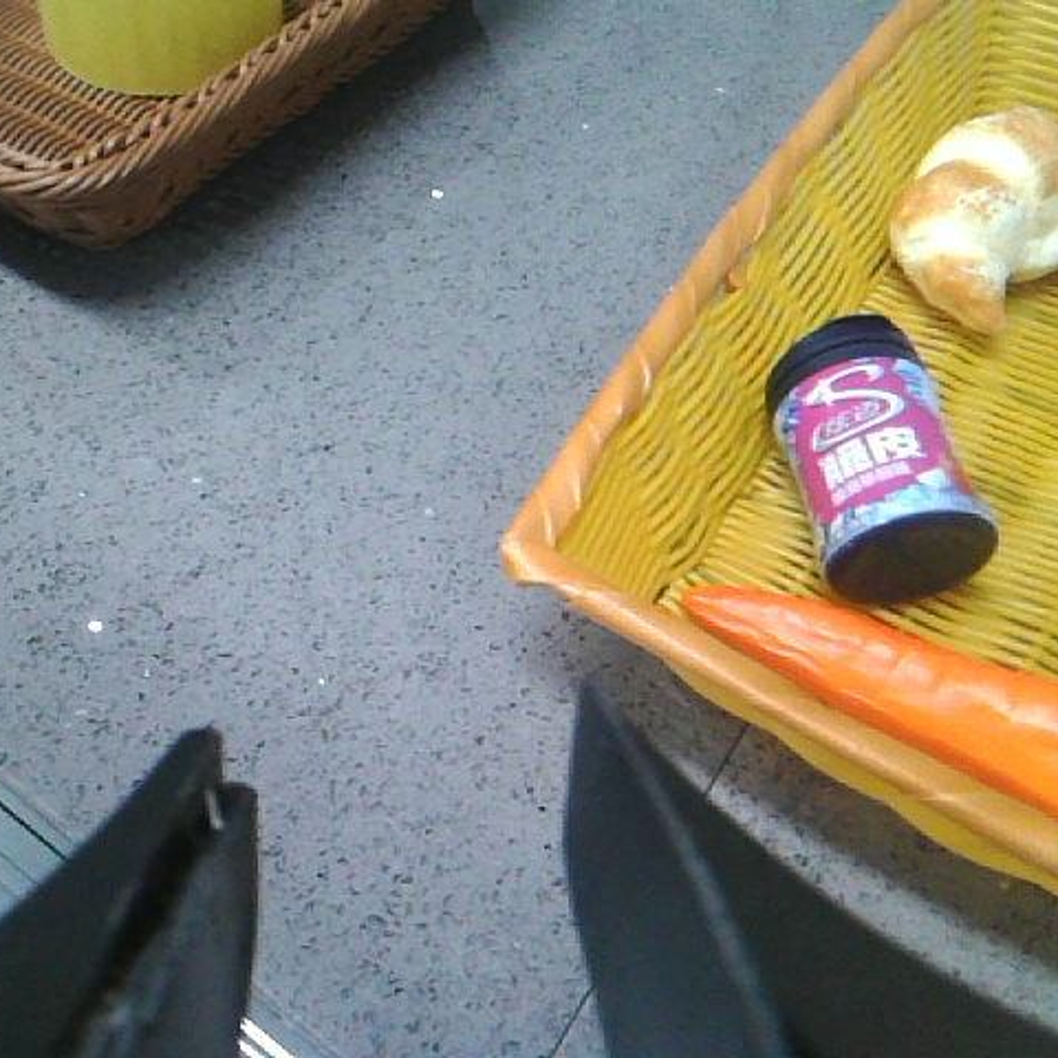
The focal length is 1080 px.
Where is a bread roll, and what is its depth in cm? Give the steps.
Location: (999, 203)
Edge pixels: (952, 130), (1041, 275)
Span in pixels = √((1041 − 952)² + (275 − 130)²) = 170 px
Real span ≈ 6.2 cm
Depth = focal length × real span ÷ span in pixels = 1080 × 6.2 ÷ 170 = 39.4 cm
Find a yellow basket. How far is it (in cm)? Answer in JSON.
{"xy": [633, 474], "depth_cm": 31.0}
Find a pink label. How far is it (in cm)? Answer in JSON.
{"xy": [878, 461], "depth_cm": 31.1}
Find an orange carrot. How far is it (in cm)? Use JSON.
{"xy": [895, 691], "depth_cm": 28.7}
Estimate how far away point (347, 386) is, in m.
0.399
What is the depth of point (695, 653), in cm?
25.5
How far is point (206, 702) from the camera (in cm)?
32.3
